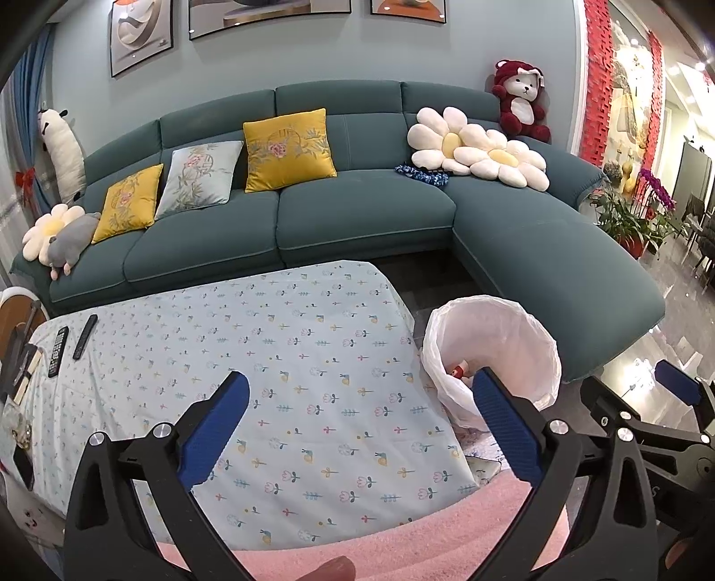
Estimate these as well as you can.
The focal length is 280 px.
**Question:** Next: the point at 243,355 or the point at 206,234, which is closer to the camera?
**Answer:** The point at 243,355.

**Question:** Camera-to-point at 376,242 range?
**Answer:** 102 cm.

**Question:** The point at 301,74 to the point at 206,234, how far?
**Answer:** 107 cm.

